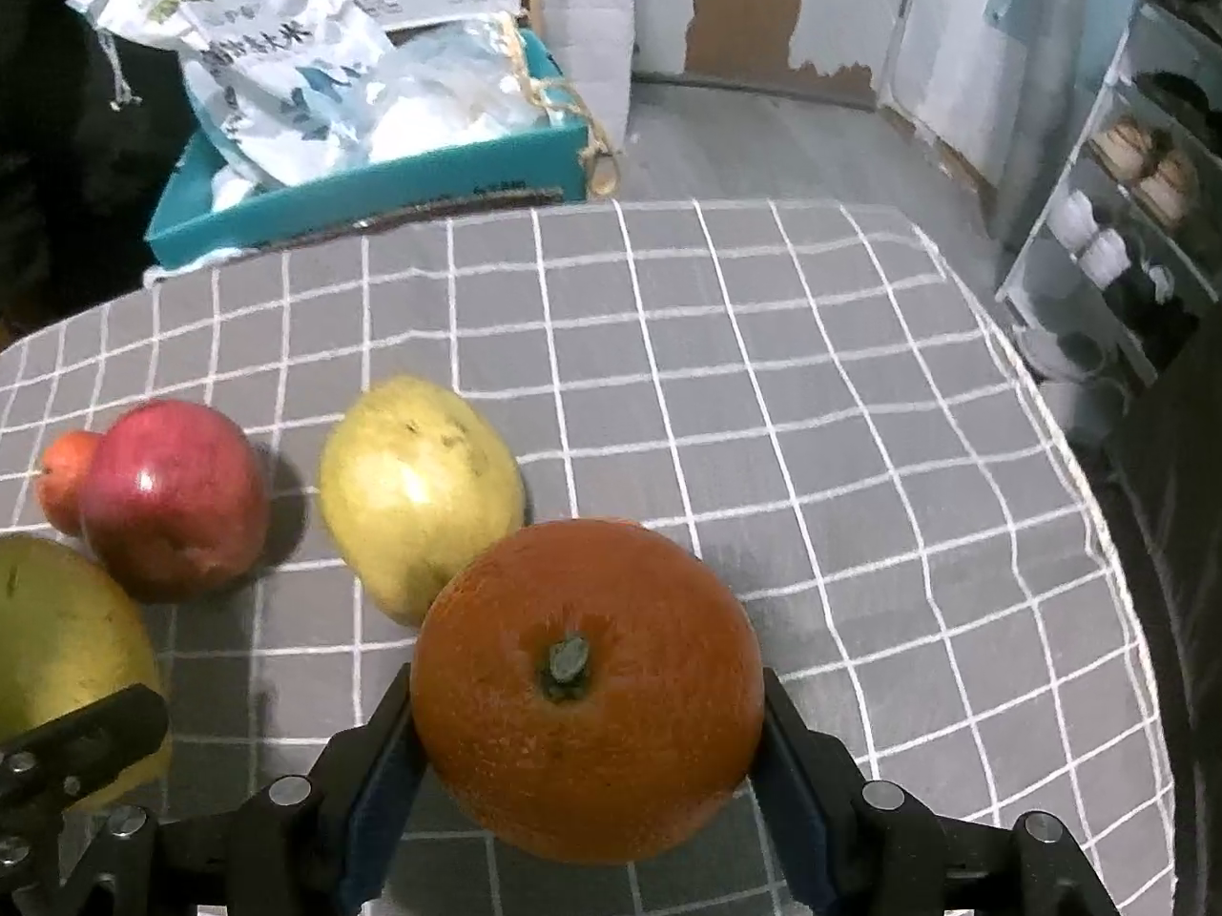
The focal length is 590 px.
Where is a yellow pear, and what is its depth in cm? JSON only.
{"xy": [419, 489], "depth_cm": 15.2}
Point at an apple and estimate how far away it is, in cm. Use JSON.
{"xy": [170, 495], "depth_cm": 15.2}
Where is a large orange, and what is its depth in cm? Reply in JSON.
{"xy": [587, 685], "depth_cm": 8.0}
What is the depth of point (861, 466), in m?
0.210
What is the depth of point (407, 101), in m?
0.359
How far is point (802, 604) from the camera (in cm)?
19.2
